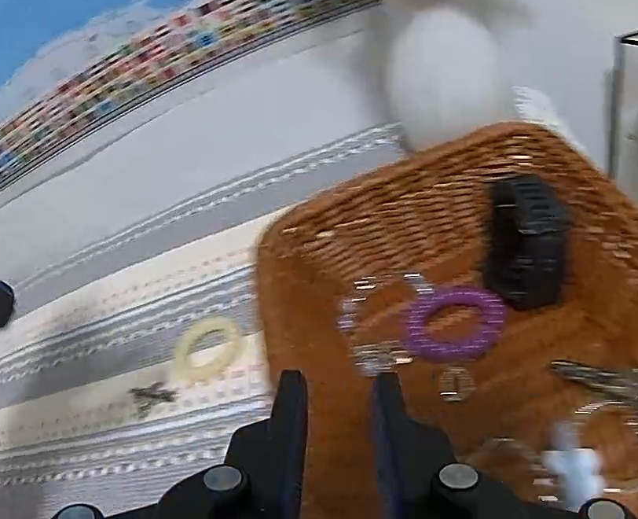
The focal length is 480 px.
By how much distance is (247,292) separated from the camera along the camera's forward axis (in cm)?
37.9

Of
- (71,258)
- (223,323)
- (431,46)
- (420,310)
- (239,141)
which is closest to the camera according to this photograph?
(420,310)

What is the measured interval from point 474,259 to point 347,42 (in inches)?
9.10

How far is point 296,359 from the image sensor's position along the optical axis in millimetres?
230

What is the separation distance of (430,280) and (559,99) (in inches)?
11.26

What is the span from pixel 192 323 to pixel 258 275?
129mm

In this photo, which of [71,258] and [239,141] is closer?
[239,141]

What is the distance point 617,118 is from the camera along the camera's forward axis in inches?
16.91

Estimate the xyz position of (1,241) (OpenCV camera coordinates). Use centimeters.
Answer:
(-39.9, -2.3, 51.1)

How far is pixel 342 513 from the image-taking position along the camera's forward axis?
0.586ft

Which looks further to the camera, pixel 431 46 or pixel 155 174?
pixel 155 174

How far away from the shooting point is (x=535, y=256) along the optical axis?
21.5 centimetres

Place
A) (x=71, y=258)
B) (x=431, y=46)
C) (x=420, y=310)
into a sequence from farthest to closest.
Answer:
(x=71, y=258) → (x=431, y=46) → (x=420, y=310)

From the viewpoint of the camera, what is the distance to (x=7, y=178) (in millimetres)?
456

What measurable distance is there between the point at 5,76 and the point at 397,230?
405 mm

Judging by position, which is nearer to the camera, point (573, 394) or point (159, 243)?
point (573, 394)

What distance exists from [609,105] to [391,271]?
33.6 centimetres

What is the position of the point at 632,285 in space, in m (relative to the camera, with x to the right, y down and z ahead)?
(0.151, 0.012, 0.197)

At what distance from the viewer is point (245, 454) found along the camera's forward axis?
90 millimetres

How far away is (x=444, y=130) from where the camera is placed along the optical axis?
0.33m

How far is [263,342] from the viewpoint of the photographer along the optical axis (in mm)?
240

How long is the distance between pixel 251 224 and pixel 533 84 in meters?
0.31

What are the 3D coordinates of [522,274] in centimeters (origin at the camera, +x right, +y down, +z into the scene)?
(10.2, 0.7, 22.8)
